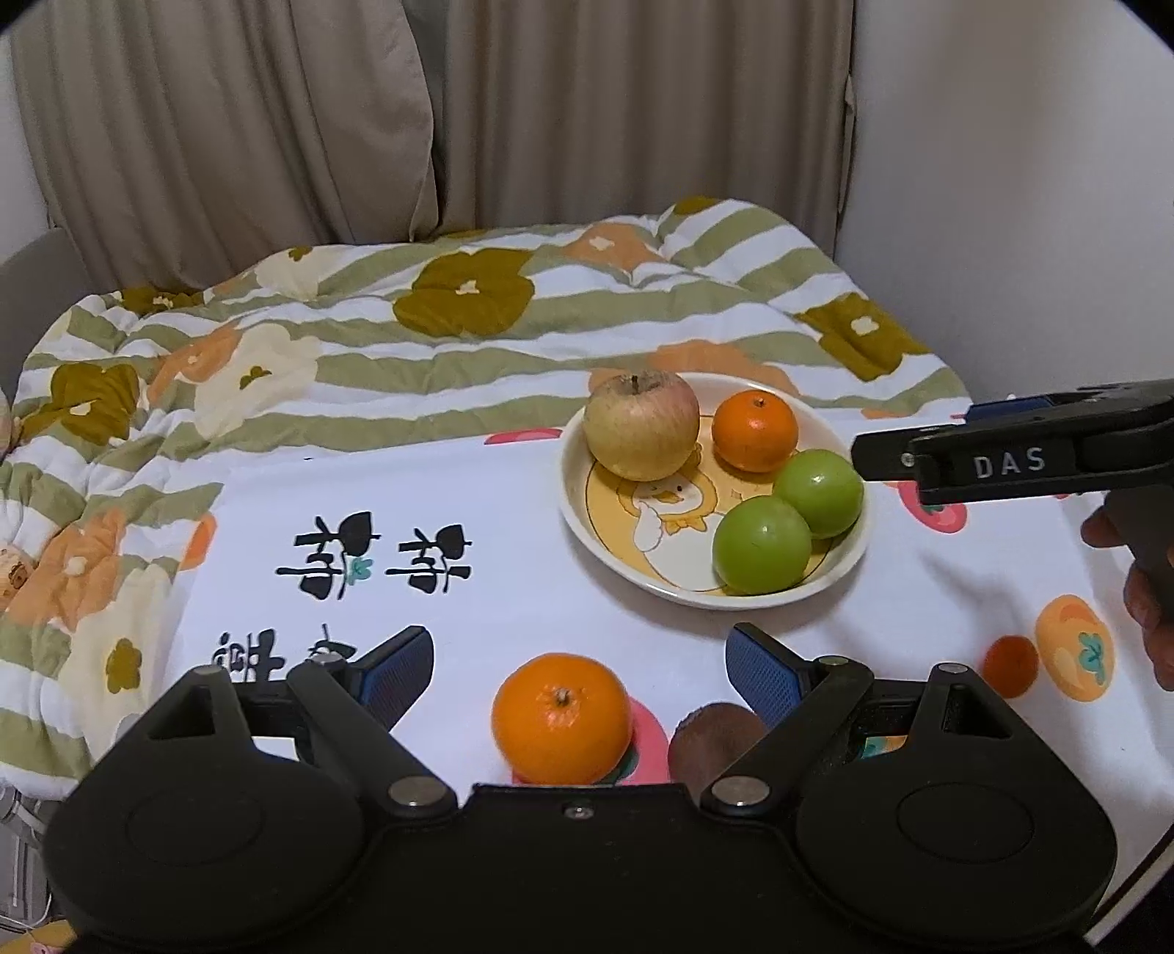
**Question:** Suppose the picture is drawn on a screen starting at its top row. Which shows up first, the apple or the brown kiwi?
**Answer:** the apple

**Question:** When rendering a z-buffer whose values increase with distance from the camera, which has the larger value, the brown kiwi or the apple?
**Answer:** the apple

